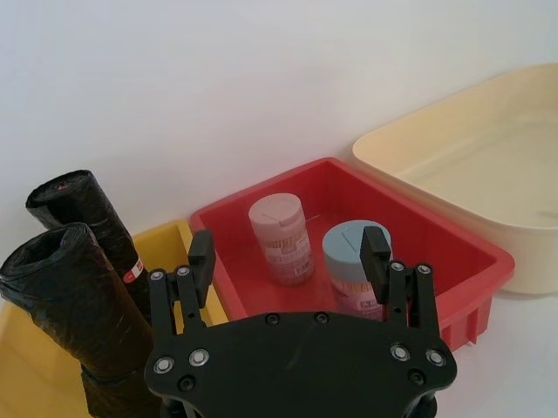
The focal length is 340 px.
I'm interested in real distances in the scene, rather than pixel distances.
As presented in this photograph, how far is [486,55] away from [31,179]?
574mm

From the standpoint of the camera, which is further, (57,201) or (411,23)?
(411,23)

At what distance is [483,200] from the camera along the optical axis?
0.396 m

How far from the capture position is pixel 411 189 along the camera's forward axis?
12.37 inches

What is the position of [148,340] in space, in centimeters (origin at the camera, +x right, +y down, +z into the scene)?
(-8.6, 8.7, 22.7)

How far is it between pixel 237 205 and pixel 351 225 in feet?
0.504

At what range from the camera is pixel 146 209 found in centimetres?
34.8

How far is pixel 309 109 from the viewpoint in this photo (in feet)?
1.305

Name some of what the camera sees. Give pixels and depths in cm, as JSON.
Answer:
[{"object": "blue-lidded jar", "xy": [349, 261], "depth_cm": 23.9}, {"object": "pink-lidded jar", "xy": [279, 235], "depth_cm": 31.0}, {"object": "garbage bag", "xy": [74, 305], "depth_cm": 18.6}, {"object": "red bin", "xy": [471, 252], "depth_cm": 25.3}, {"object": "slimmer black roll", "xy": [88, 209], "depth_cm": 25.8}]

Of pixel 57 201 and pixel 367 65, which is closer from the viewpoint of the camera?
pixel 57 201

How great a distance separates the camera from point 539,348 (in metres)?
0.249

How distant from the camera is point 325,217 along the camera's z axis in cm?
43.1

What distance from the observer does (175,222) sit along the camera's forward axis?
366 millimetres

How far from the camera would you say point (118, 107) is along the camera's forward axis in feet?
1.003

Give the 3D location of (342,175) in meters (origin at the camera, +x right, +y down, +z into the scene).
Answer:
(0.073, -0.040, 0.391)

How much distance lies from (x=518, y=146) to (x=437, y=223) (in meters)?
0.303

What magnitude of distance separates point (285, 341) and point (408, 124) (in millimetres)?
412

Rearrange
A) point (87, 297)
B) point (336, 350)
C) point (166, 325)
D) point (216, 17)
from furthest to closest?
point (216, 17)
point (87, 297)
point (166, 325)
point (336, 350)
